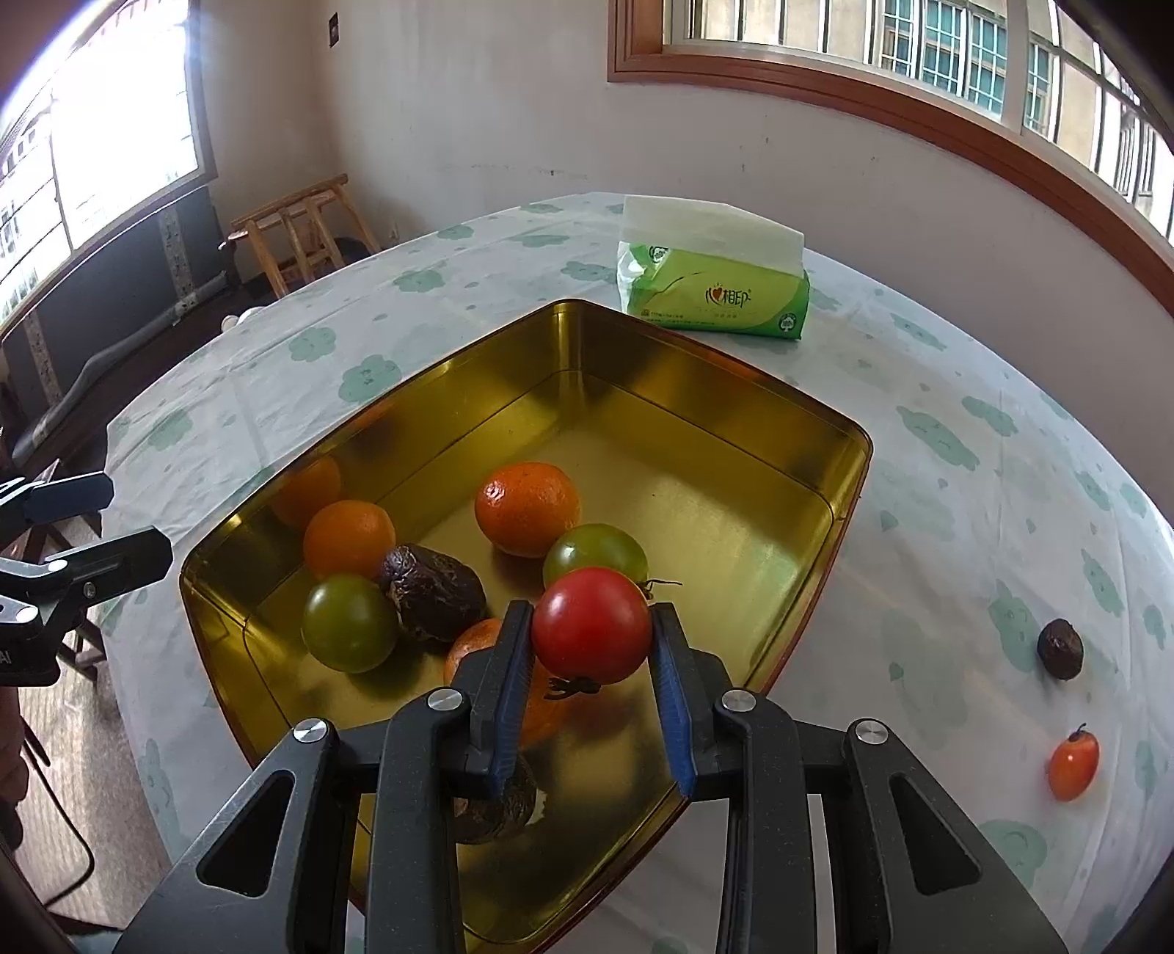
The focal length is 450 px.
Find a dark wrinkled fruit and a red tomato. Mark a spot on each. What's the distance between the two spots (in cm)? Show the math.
Dark wrinkled fruit: pixel (438, 597), depth ≈ 13.9 cm
Red tomato: pixel (593, 624), depth ≈ 10.2 cm
Difference in the image plane ≈ 5.0 cm
Depth difference = 13.9 - 10.2 = 3.7 cm
Straight-line distance = √(difference in the image plane² + depth difference²) = √(5.0² + 3.7²) = 6.2 cm
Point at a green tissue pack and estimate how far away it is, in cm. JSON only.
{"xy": [698, 266], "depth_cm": 26.8}
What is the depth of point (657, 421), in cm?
23.7
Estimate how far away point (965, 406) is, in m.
0.27
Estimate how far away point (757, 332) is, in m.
0.30
